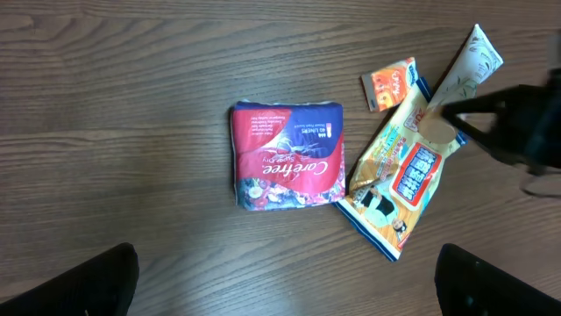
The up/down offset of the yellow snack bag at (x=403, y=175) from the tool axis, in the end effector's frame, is 12 centimeters down.
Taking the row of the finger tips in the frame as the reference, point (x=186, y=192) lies above it.
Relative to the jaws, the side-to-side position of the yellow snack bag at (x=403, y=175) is 17 centimeters right.
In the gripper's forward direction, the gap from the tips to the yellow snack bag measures 27 centimeters.
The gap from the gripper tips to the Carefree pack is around 23 centimeters.
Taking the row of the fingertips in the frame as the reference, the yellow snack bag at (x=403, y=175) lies above it.
